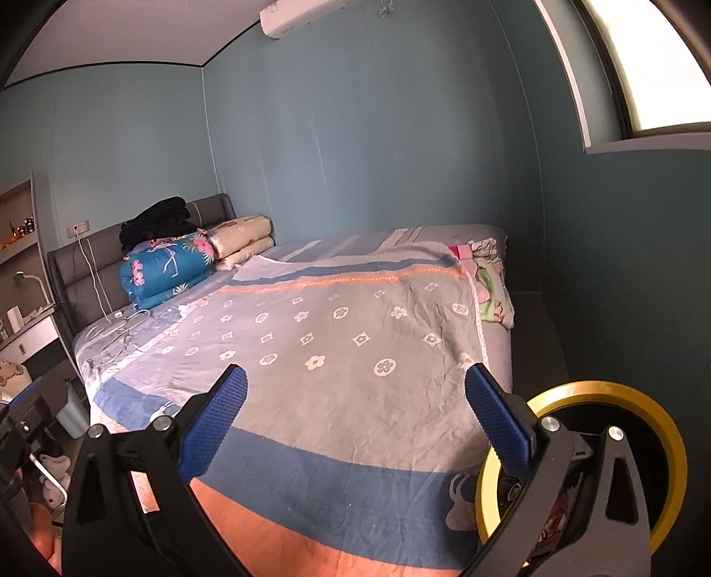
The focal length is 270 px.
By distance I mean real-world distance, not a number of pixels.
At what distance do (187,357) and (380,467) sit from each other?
2.197 ft

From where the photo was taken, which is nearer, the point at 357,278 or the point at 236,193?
the point at 357,278

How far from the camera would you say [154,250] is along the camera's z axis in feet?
4.26

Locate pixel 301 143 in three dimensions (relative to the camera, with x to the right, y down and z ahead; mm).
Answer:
(-424, -1110, 1853)

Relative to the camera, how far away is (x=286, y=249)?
2.02 metres

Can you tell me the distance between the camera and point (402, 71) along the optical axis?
133.1 centimetres

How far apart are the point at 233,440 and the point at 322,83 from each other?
6.964 ft

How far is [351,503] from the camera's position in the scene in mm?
252

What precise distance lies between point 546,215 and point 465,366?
139.6 centimetres

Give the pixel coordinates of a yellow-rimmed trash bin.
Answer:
(622,399)

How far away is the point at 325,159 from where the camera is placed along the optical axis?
1.83 metres

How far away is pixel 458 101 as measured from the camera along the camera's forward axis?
128.8 centimetres

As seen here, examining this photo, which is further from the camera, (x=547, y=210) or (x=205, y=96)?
(x=205, y=96)

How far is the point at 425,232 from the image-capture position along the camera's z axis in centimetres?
155.1

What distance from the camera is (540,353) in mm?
1025

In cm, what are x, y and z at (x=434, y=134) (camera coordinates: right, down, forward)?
(47.8, -95.2, 144.9)

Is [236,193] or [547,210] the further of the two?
[236,193]

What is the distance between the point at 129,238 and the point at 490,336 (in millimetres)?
1921
